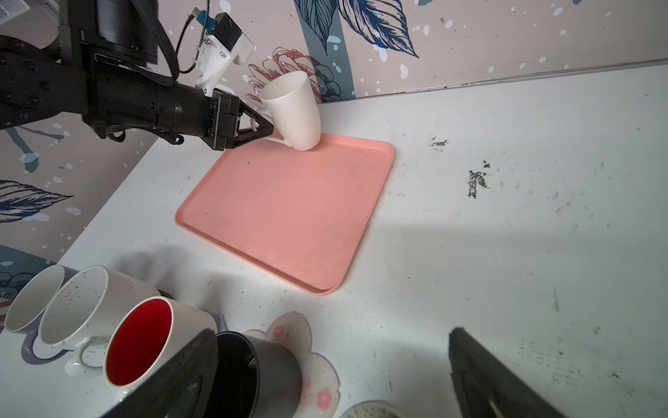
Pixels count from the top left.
Where do I need to move, side to side and up and down, to be pointing at the plain white cup? Reply in plain English. -> That's 57 millimeters to the left and 50 millimeters up.
Depth of the plain white cup from the viewer? Reply in plain English. -> Maybe 358 millimeters.
